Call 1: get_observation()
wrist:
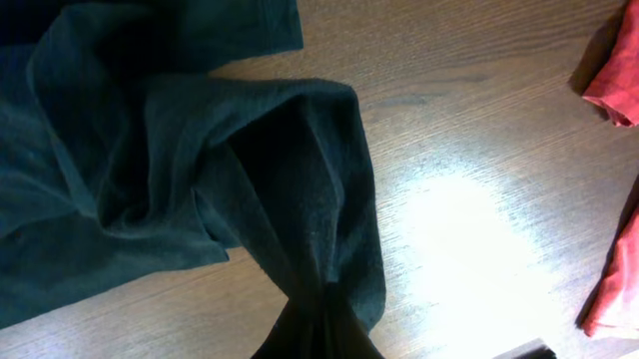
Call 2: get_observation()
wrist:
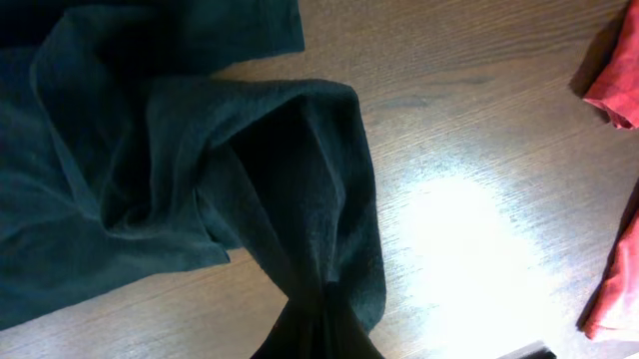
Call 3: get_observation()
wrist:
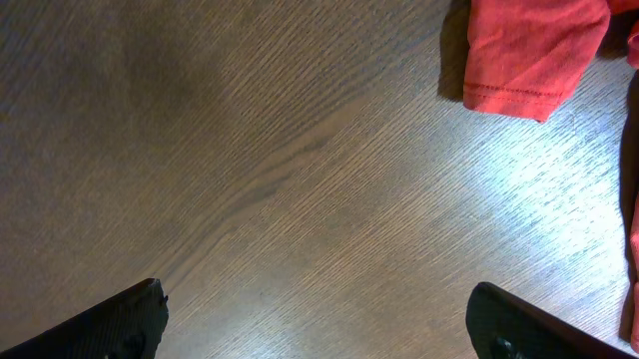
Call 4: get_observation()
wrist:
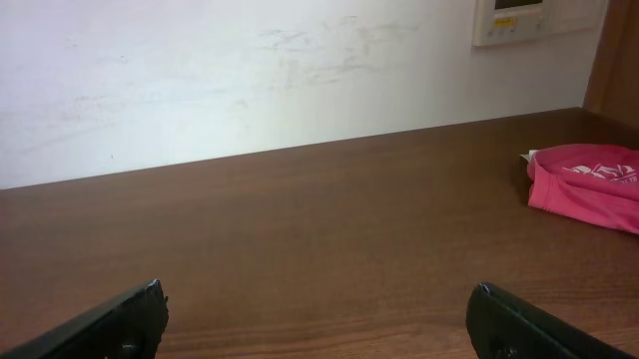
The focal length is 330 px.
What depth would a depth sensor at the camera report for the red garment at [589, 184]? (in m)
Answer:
0.379 meters.
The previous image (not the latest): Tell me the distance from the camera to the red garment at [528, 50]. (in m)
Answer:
0.179 meters.
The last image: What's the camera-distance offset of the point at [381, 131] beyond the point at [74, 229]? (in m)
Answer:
0.166 meters.
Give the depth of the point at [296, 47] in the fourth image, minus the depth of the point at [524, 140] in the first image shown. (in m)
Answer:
0.260 meters.
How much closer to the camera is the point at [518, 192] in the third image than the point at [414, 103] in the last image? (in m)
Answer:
0.379 meters.
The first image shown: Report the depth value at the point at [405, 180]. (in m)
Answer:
0.279 meters.
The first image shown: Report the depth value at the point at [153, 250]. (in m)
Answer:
0.255 meters.
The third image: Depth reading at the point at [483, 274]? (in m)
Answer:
0.253 meters.
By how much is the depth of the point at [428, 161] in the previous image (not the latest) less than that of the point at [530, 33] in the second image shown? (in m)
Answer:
0.034 meters.
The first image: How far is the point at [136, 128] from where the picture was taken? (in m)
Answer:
0.222 meters.
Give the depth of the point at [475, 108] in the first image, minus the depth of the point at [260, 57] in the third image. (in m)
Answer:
0.063 meters.
